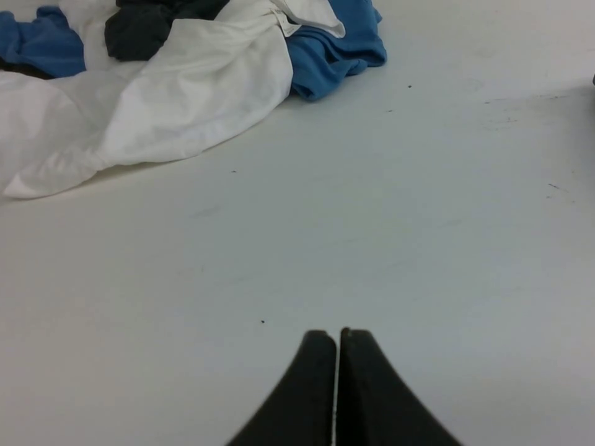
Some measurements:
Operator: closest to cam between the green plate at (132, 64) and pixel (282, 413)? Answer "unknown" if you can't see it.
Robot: unknown
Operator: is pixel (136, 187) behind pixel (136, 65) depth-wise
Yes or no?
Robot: No.
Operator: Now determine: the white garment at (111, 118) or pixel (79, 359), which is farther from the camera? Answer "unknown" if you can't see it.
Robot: The white garment at (111, 118).
